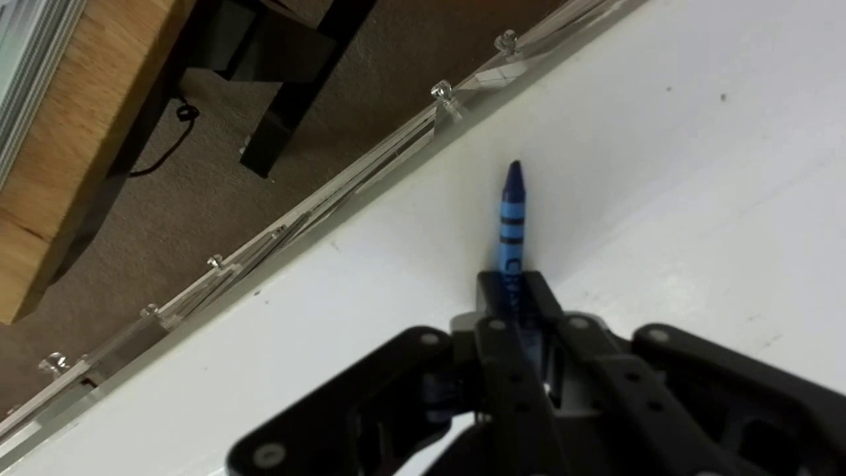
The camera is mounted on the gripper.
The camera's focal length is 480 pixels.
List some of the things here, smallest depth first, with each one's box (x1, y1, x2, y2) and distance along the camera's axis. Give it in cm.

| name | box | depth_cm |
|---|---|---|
| wooden table | [0, 0, 196, 324] | 35.2 |
| black cable | [129, 93, 200, 178] | 107.1 |

